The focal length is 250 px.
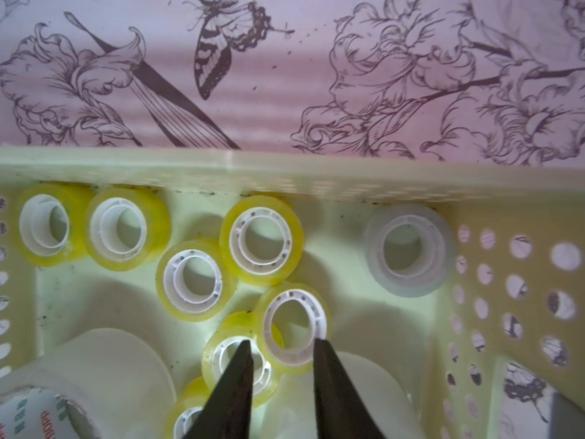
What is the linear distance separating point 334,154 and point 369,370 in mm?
123

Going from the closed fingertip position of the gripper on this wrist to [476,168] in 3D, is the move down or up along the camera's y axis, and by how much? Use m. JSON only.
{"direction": "up", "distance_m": 0.062}

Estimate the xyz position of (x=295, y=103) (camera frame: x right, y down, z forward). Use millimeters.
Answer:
(1, -67, 154)

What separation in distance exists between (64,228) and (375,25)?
238mm

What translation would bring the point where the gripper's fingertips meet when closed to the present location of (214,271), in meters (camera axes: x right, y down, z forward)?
(-0.046, -0.020, 0.056)

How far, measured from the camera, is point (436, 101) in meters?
0.148

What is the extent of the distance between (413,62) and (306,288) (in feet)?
0.460

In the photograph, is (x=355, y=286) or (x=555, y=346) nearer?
(x=555, y=346)

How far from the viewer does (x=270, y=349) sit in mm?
145

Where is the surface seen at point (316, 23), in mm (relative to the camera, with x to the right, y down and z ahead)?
(14, -111, 149)

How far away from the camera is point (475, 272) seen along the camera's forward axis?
0.124m

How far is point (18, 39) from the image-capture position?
6.42 inches

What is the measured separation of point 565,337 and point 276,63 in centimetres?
17.4

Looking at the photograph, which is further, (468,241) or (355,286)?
(355,286)

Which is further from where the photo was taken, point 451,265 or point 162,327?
point 162,327

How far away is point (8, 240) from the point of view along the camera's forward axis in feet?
0.504

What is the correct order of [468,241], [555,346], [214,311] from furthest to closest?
[214,311] > [468,241] > [555,346]

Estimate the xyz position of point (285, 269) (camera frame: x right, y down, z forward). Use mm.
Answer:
(-5, 27, 145)

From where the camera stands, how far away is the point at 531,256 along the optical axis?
9.5cm

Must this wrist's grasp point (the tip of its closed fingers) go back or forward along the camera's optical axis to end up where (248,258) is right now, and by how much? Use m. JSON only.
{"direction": "forward", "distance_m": 0.054}

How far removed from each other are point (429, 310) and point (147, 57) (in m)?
0.236

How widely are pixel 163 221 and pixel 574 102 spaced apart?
24.9 centimetres

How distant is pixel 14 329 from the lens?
160 millimetres

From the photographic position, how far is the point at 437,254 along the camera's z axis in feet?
0.459

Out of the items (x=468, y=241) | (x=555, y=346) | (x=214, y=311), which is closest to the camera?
(x=555, y=346)

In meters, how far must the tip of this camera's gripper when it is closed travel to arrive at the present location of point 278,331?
0.065

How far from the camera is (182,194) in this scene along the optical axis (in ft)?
0.529
